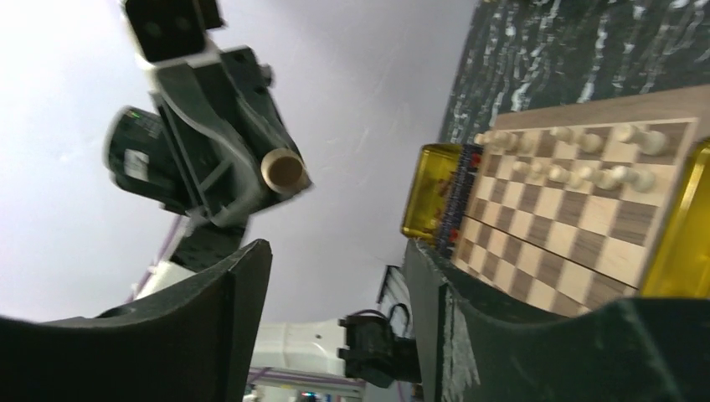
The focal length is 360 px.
Less than 60 inches between the lens and the spot at (58,20)?
Answer:
yep
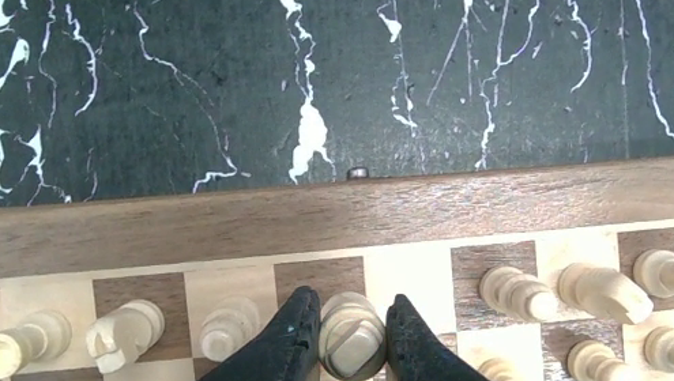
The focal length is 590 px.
Less than 20 inches between the lens and the spot at (202,237)?
Answer:
yep
